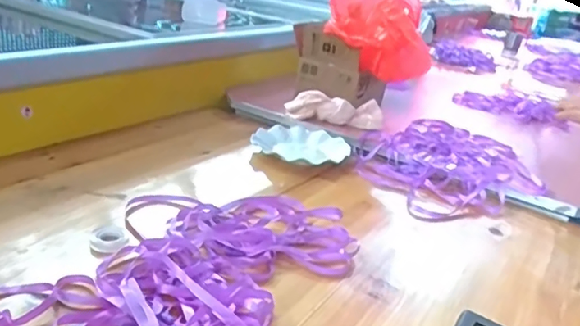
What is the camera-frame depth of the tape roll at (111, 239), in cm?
64.9
